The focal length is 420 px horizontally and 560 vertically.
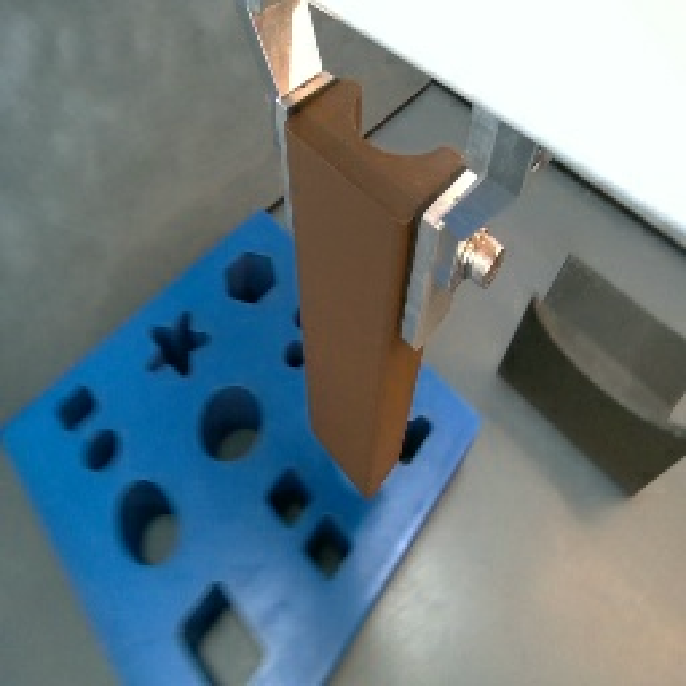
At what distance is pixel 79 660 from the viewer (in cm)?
25.6

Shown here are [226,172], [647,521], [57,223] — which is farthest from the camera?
[226,172]

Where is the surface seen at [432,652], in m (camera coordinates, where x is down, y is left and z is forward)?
(0.145, -0.062, 0.262)

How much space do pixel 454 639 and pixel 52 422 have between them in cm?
28.1

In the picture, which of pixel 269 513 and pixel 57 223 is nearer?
pixel 269 513

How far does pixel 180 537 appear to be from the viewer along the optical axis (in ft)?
0.793

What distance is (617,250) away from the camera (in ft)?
1.387

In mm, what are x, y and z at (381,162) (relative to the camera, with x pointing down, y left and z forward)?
(-40, -14, 121)

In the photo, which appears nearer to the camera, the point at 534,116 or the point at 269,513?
the point at 534,116

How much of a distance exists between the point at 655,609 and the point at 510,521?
9.6 cm

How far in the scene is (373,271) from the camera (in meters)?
0.128

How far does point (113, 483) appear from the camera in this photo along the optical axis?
0.255m

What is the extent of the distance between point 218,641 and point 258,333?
0.154 metres

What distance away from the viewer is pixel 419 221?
0.114 metres

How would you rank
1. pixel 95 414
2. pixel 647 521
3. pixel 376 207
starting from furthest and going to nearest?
pixel 647 521, pixel 95 414, pixel 376 207

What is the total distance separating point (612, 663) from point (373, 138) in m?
0.428

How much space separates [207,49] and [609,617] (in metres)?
0.467

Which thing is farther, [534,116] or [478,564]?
[478,564]

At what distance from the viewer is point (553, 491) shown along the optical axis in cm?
31.0

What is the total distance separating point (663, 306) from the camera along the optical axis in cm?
39.1

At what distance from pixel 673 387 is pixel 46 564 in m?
0.478

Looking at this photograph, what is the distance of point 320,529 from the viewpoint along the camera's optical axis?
0.260 m

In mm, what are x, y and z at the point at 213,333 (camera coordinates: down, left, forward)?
(-7, 89, 306)
